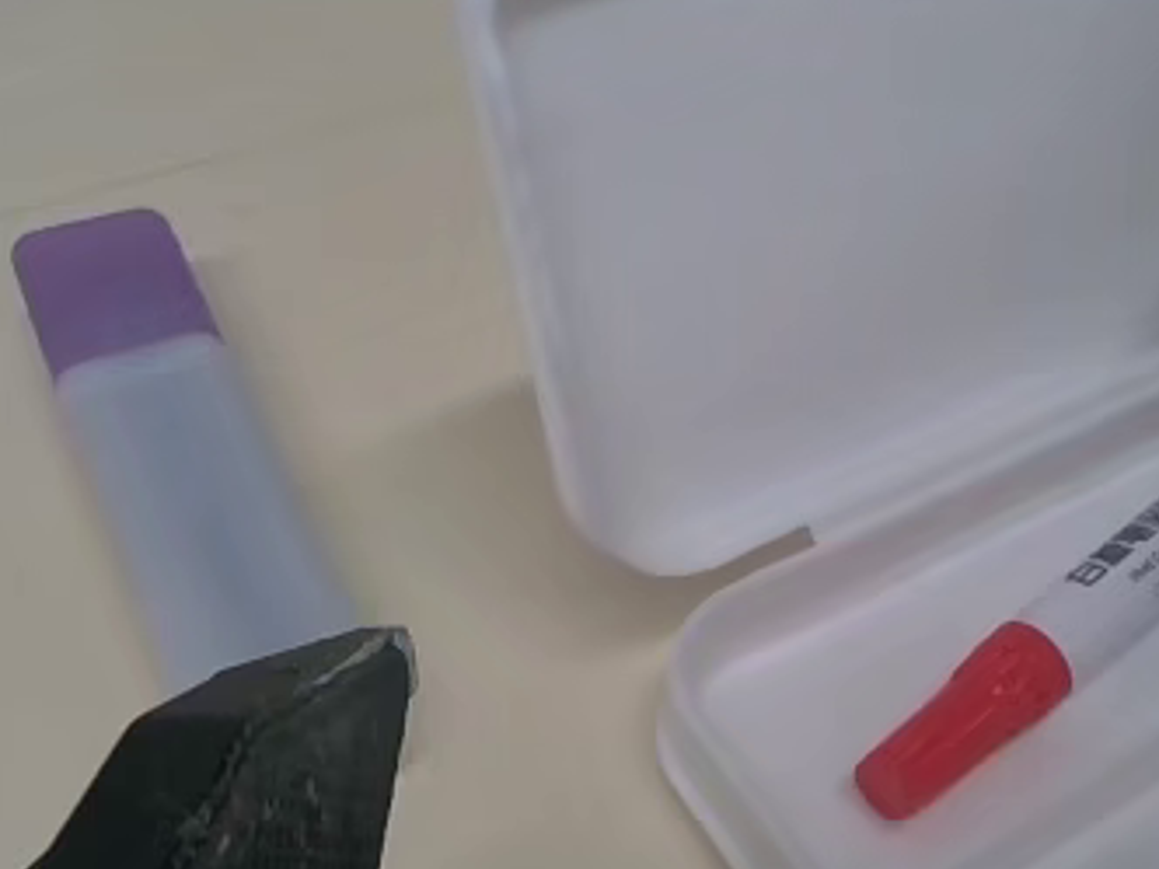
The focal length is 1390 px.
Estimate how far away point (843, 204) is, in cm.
18.3
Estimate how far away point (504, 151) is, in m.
0.154
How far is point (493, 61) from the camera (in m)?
0.148
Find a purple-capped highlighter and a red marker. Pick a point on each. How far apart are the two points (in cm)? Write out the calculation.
Purple-capped highlighter: at (228, 574), depth ≈ 20.3 cm
Red marker: at (1122, 591), depth ≈ 21.3 cm
Gap in the image plane ≈ 13.4 cm
Depth gap = 21.3 - 20.3 = 1.0 cm
Straight-line distance = √(gap in the image plane² + depth gap²) = √(13.4² + 1.0²) = 13.4 cm
